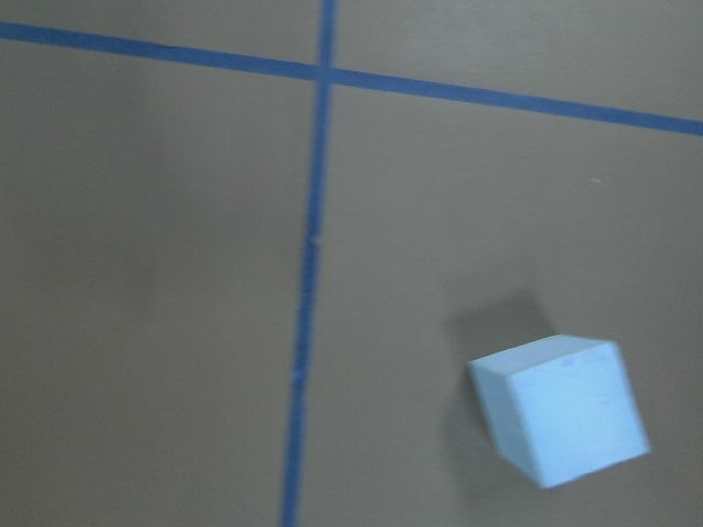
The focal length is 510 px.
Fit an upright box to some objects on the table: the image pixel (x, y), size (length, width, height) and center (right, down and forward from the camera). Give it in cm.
light blue cube: [560, 408], [6.4, 6.1, 6.4], [11.1, 7.7, 28.9] cm

